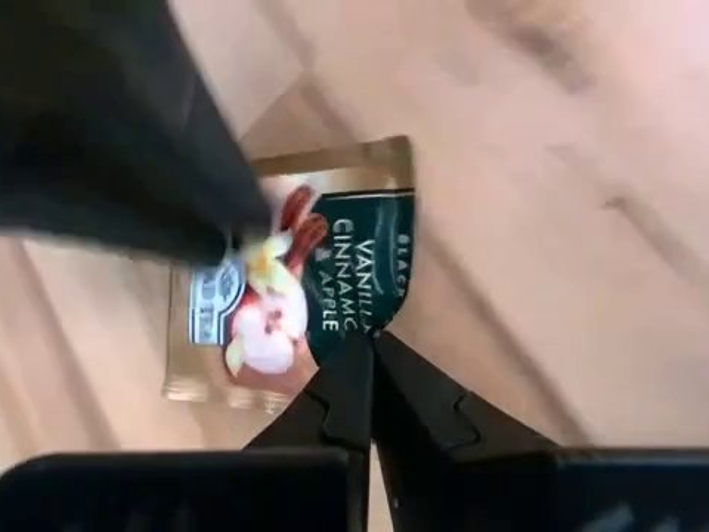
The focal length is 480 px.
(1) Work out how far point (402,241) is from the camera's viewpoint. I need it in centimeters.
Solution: 10.7
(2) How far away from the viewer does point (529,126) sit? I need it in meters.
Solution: 0.096
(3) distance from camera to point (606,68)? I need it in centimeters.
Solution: 9.0
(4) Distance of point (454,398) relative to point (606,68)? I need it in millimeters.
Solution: 67
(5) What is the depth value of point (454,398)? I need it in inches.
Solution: 2.9
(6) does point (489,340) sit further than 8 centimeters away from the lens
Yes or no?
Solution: Yes
